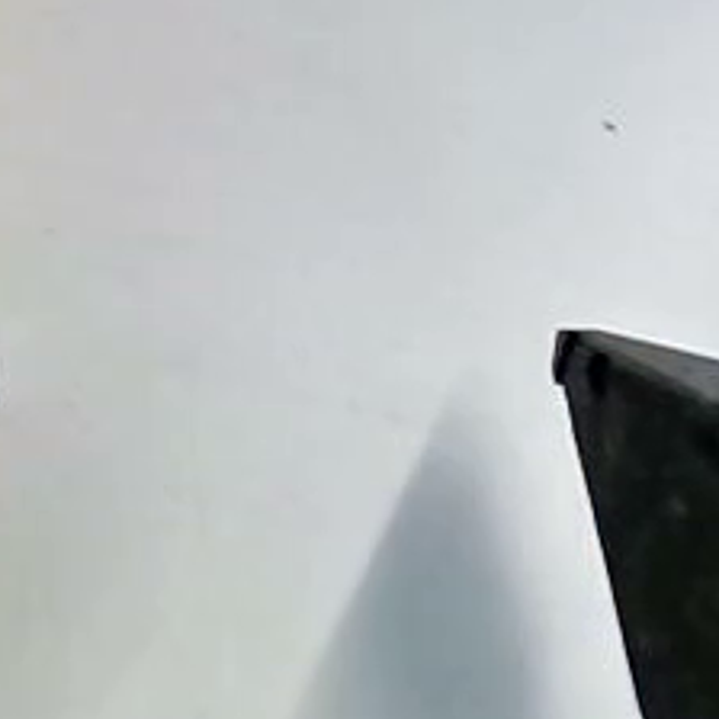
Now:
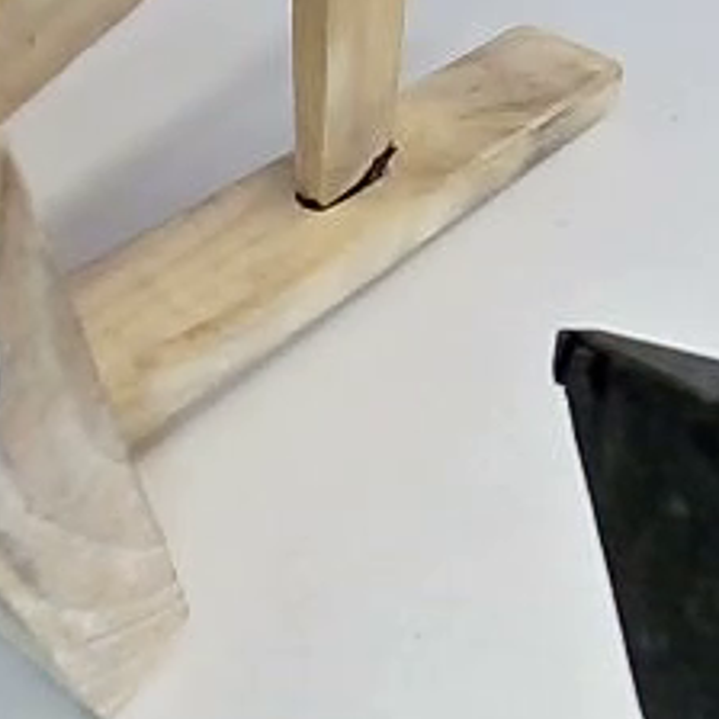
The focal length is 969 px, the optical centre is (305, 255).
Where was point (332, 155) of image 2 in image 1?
moved
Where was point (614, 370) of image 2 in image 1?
on the gripper
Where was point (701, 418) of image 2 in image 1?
on the gripper
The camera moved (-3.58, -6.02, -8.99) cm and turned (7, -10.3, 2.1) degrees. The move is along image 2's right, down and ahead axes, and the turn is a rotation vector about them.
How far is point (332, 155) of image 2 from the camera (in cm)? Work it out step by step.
Match in image 1: it moved, so can't triangulate
Depth ≈ 24.3 cm
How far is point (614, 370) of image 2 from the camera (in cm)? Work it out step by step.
Match in image 1: it moves with the camera, so can't triangulate
Depth ≈ 9.0 cm
